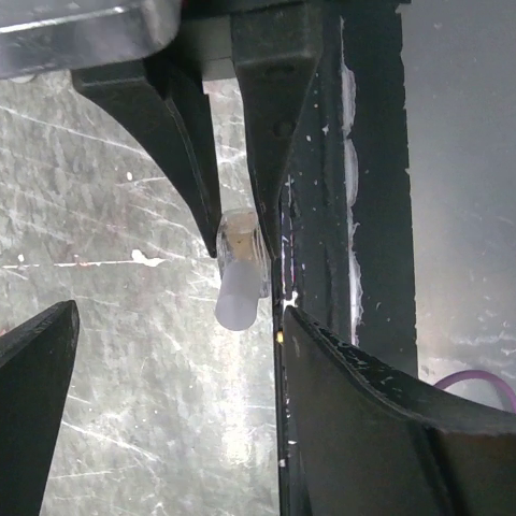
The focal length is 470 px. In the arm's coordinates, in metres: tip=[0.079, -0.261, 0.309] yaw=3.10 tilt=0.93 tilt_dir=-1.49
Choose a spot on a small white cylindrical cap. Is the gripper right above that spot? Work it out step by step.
Small white cylindrical cap: pixel (240, 271)
Spot straight below the gripper: (244, 290)
Gap right in the picture ≈ 0.015 m
Gap up in the picture ≈ 0.015 m
Picture right, in the arm's axes = (cos(yaw), sin(yaw)) = (cos(3.10), sin(3.10)) = (-0.999, 0.042)
Picture up, in the arm's axes = (-sin(yaw), cos(yaw)) = (-0.042, -0.999)
Move = gap right × picture right + gap up × picture up = 0.015 × (-0.999, 0.042) + 0.015 × (-0.042, -0.999) = (-0.016, -0.014) m
Goal = tip + move = (0.079, -0.261) + (-0.016, -0.014) = (0.063, -0.275) m
Distance to move = √((-0.016)² + (-0.014)²) = 0.021 m
Lined up (within 0.02 m)? 0.021 ≥ 0.02, so no
